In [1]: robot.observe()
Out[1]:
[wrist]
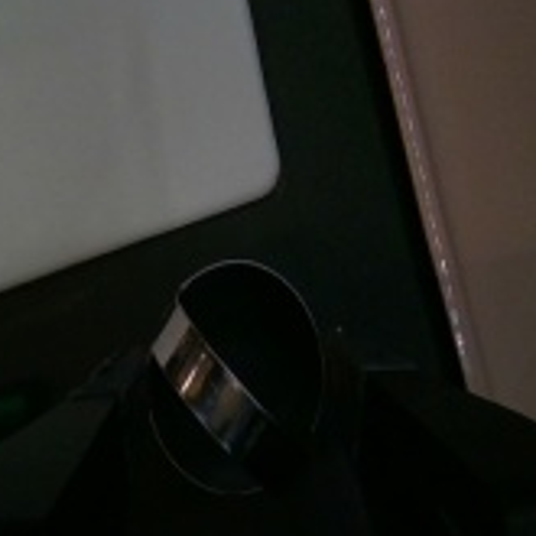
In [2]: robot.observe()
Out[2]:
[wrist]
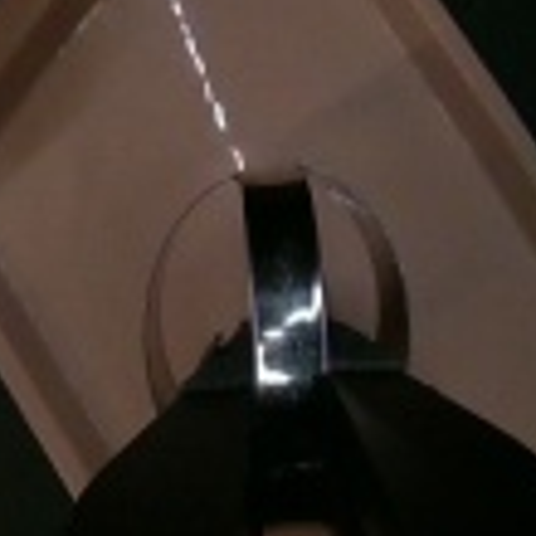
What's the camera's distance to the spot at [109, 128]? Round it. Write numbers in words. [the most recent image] twenty-two centimetres
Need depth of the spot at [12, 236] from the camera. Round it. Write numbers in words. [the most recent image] twenty-two centimetres
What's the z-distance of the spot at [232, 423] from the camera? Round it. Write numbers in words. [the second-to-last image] twelve centimetres
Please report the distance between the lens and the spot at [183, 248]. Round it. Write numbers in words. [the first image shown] eighteen centimetres
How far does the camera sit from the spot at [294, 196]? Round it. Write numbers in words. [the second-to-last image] eighteen centimetres
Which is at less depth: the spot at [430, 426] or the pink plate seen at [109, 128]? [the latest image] the spot at [430, 426]
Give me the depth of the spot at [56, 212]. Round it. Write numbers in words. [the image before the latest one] seventeen centimetres
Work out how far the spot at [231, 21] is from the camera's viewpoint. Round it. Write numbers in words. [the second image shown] twenty-three centimetres
